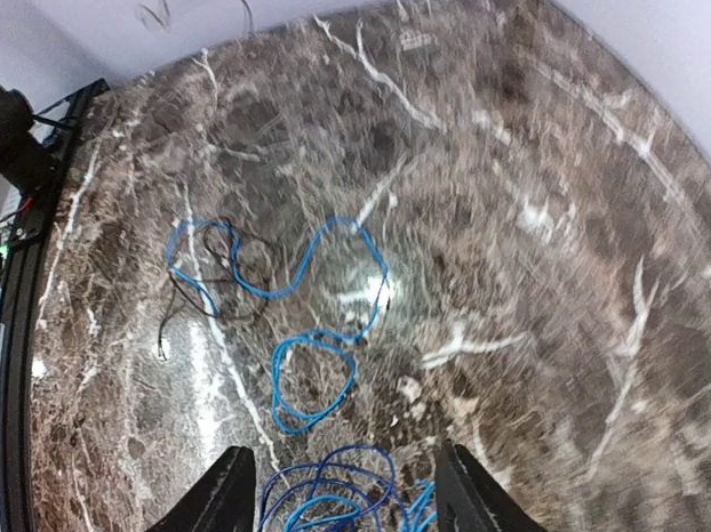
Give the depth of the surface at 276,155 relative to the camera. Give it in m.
~0.339 m

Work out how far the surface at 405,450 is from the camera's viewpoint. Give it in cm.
~21.7 cm

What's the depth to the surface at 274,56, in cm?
~42.4 cm

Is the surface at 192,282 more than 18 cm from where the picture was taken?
yes

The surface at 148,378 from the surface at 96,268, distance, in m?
~0.130 m

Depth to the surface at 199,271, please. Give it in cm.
~29.3 cm

